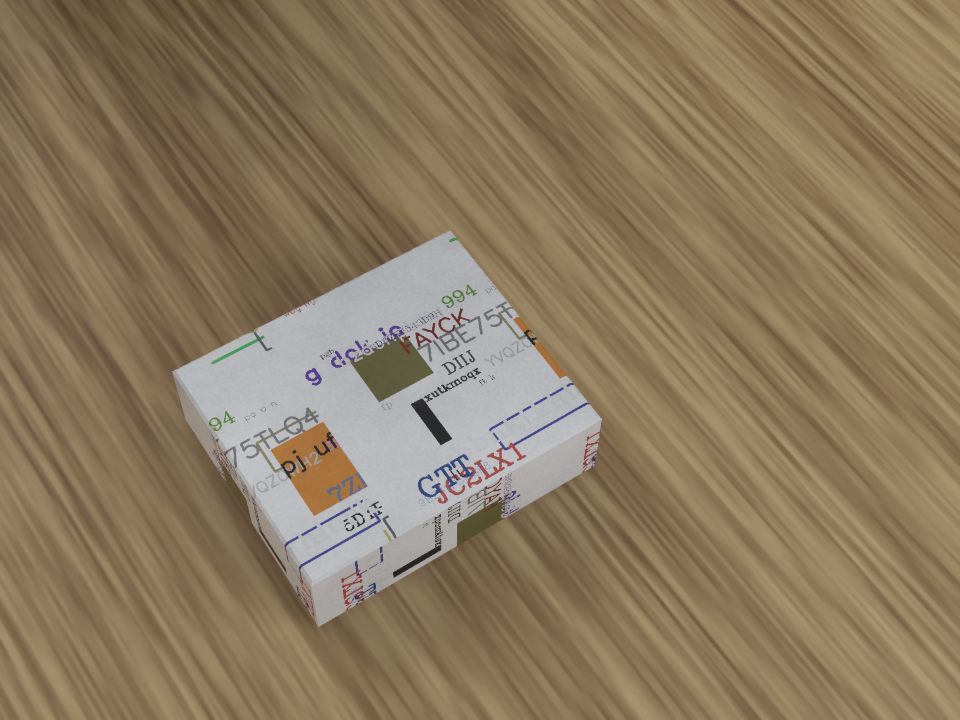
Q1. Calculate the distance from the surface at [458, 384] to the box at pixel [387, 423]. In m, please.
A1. 0.022 meters

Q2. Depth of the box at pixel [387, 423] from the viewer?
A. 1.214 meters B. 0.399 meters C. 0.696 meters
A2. B.

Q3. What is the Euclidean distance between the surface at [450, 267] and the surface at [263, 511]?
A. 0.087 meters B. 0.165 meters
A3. A.

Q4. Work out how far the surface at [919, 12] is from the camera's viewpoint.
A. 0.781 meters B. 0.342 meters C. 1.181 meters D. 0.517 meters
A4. D.

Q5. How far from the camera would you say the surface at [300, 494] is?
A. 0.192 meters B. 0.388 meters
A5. B.

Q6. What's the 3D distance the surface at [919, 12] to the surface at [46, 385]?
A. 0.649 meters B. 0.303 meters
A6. B.

